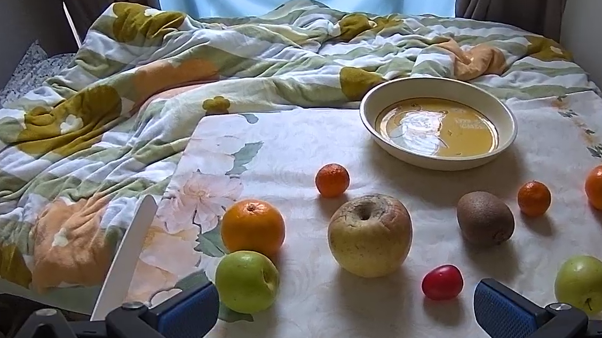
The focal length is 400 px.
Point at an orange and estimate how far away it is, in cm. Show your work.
Position in the image: (252, 224)
Opposite edges: (221, 223), (284, 231)
Size in the image = √((284 - 221)² + (231 - 223)²) = 64 px
Actual size ≈ 5.7 cm
Distance from the camera = focal length · actual size / size in the image = 400 · 5.7 / 64 = 35.6 cm
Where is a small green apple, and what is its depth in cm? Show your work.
Position in the image: (246, 276)
Opposite edges: (214, 276), (277, 287)
Size in the image = √((277 - 214)² + (287 - 276)²) = 64 px
Actual size ≈ 5.1 cm
Distance from the camera = focal length · actual size / size in the image = 400 · 5.1 / 64 = 31.9 cm
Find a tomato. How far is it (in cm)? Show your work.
Position in the image: (442, 283)
Opposite edges: (442, 265), (442, 300)
Size in the image = 300 - 265 = 35 px
Actual size ≈ 2.9 cm
Distance from the camera = focal length · actual size / size in the image = 400 · 2.9 / 35 = 33.1 cm
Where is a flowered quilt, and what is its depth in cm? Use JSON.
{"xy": [32, 202], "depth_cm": 67.5}
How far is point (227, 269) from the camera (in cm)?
29.6
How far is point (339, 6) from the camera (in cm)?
156.7
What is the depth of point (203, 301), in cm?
12.7
